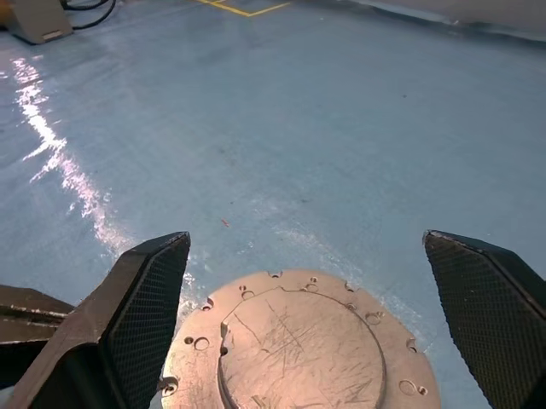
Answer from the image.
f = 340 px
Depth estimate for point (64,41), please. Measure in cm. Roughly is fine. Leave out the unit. 60
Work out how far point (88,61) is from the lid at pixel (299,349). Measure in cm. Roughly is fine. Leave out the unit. 56
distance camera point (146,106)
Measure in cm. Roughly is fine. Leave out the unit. 39
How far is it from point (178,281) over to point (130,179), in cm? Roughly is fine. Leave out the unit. 22
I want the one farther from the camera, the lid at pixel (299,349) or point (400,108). point (400,108)
